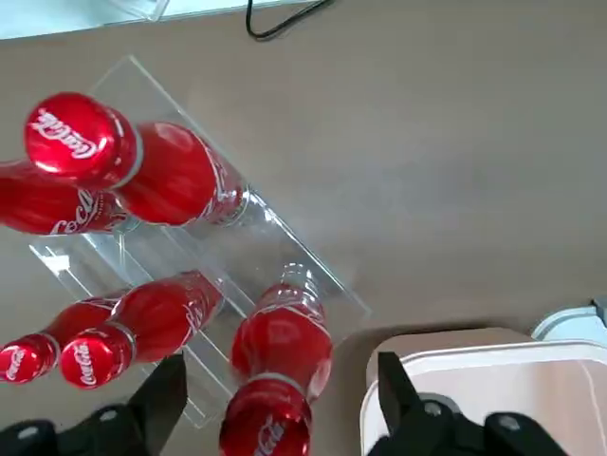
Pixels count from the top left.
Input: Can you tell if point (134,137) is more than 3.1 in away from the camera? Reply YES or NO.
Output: YES
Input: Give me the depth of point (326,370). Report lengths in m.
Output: 0.164 m
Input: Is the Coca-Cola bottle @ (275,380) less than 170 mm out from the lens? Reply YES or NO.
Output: YES
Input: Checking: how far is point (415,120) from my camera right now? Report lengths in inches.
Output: 16.9 in
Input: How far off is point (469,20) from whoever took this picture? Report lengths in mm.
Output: 424 mm
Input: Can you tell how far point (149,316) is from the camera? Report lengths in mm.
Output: 211 mm
